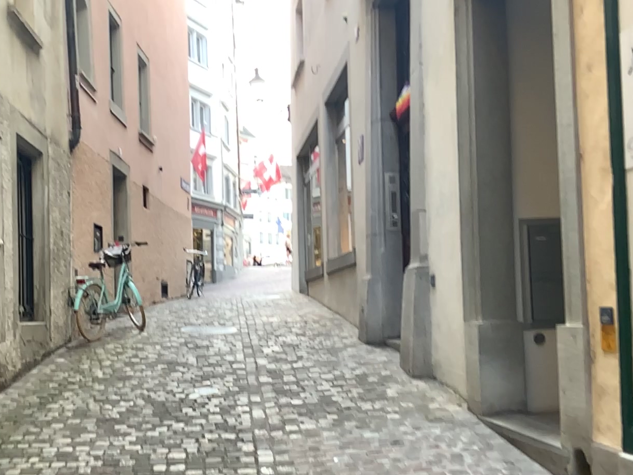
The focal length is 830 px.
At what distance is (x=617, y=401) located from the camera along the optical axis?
3.47 metres

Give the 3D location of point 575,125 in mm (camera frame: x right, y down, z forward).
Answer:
(1126, -484, 3772)

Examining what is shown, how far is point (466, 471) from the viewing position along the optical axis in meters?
4.17

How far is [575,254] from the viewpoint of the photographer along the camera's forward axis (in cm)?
380

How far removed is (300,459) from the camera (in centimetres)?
447

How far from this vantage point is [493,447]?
4.60m

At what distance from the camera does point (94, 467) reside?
432cm

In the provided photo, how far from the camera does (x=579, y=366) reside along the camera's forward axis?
3785 millimetres

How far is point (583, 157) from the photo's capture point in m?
3.73

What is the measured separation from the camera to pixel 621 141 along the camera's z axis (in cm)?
345
